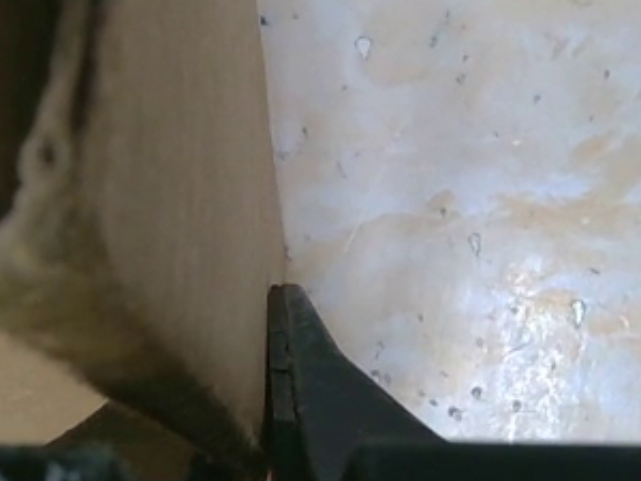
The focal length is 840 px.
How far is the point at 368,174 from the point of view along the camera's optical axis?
211 mm

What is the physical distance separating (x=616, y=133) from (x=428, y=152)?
46mm

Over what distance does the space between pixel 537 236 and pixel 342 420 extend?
0.134 metres

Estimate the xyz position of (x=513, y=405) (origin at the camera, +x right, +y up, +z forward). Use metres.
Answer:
(0.047, -0.040, 0.211)

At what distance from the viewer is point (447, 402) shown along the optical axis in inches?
8.31

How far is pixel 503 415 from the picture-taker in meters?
0.211

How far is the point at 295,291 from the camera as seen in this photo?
0.460 ft

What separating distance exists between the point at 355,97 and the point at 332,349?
111 millimetres

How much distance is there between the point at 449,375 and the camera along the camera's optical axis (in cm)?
21.1

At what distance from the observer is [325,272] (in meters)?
0.211

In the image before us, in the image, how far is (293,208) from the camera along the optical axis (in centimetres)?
21.2

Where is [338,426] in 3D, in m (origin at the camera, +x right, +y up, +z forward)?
(0.002, -0.019, 0.086)

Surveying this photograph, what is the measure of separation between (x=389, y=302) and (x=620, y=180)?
64 millimetres

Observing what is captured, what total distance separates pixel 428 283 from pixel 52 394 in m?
0.098

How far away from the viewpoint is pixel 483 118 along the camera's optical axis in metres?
0.210

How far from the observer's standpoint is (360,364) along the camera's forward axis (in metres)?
0.212

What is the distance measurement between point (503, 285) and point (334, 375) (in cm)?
11.7

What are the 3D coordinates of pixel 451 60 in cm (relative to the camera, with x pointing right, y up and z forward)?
(3.3, 4.5, 21.0)
